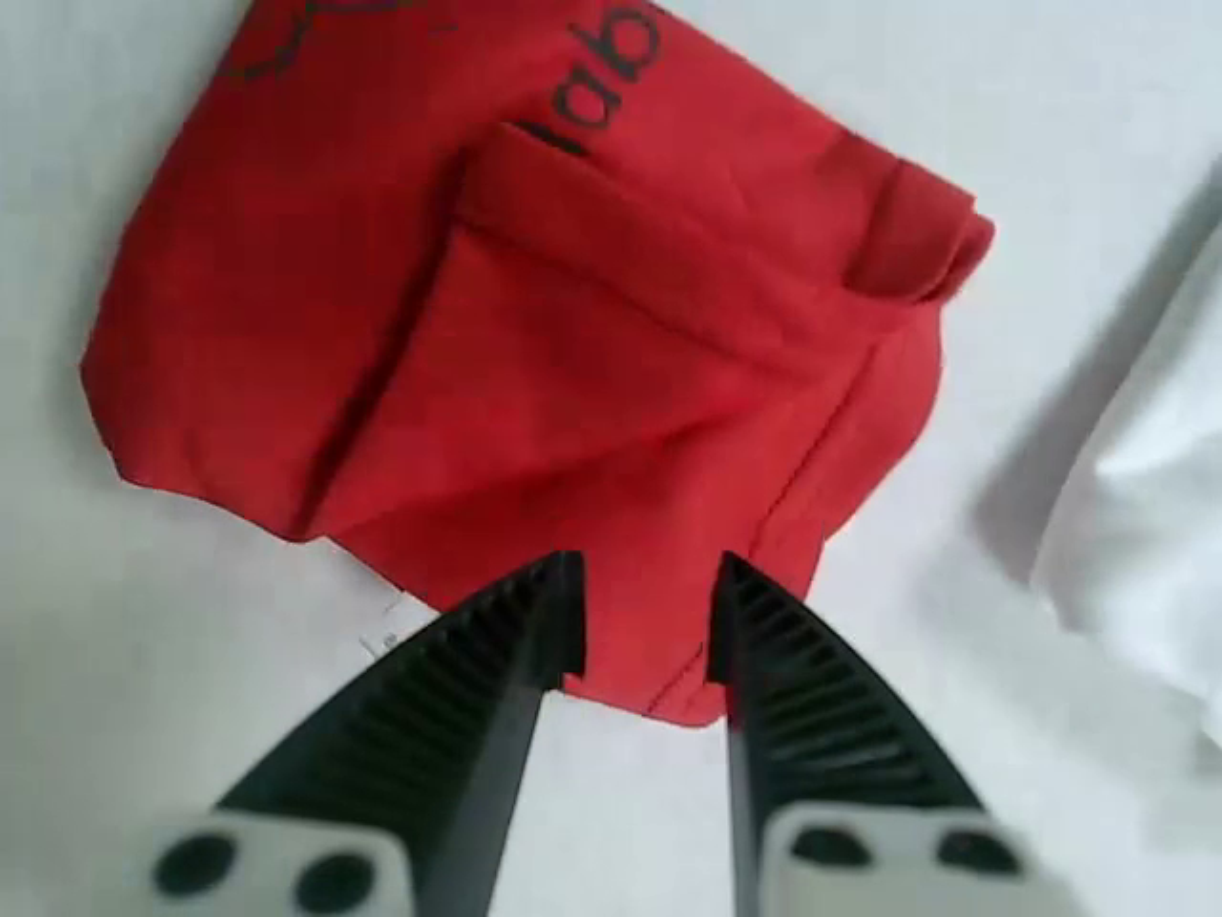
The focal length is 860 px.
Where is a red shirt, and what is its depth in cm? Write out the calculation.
Pixel: (516, 346)
Endpoints: (176, 139), (882, 479)
Apparent span = sqrt((882 - 176)^2 + (479 - 139)^2) = 784 px
Real span: about 17.3 cm
Depth = focal length * real span / apparent span = 860 * 17.3 / 784 = 19.0 cm
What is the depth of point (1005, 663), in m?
0.225
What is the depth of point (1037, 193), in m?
0.222
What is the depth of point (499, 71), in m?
0.178
